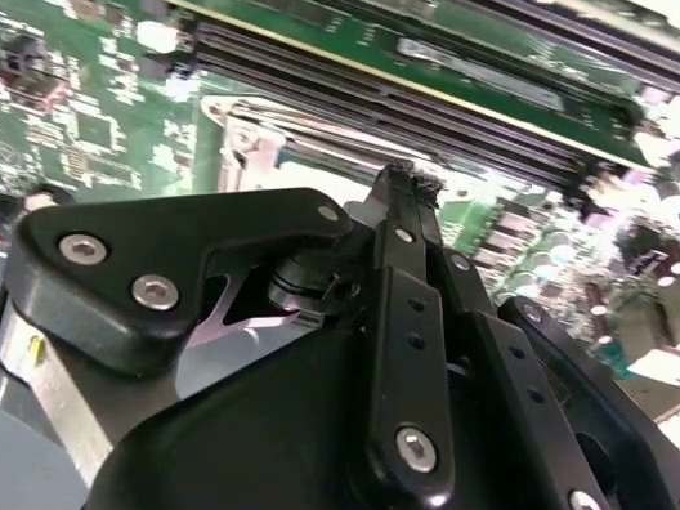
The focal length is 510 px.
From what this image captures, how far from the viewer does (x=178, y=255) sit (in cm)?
8.1

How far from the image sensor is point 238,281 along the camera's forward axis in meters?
0.102

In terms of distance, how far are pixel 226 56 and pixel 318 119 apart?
1.41 inches

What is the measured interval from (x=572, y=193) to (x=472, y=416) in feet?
0.373

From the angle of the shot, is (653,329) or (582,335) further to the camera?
(582,335)

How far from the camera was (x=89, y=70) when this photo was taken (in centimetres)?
17.8

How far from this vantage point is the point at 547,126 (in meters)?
0.129

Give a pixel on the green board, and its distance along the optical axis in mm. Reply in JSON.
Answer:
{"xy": [67, 95], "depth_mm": 187}

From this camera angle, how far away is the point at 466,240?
0.672ft

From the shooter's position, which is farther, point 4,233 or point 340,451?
point 4,233

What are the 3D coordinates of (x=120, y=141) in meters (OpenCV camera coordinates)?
(-0.085, -0.044, 0.199)

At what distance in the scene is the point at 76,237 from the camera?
2.94 inches

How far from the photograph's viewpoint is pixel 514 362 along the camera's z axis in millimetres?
87

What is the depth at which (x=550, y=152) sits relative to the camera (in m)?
0.165

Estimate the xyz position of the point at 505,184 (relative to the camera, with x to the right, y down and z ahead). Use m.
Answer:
(0.060, -0.026, 0.183)

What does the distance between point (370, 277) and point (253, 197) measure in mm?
29

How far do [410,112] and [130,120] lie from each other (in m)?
0.104

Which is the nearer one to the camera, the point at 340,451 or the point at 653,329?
the point at 340,451
